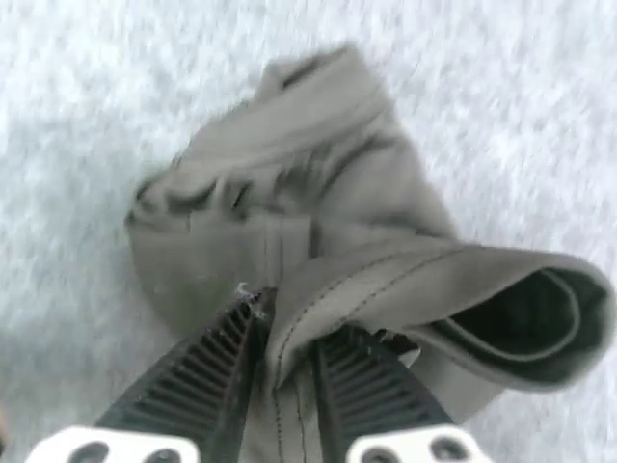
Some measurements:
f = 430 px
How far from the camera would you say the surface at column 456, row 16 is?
Roughly 0.195 m.

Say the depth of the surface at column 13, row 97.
It's 0.175 m away.

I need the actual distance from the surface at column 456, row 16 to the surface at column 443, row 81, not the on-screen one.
The distance is about 0.028 m.

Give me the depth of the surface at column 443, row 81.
0.198 m or so.

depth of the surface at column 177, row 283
It's roughly 0.167 m from the lens.

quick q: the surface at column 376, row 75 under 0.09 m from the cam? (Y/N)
N

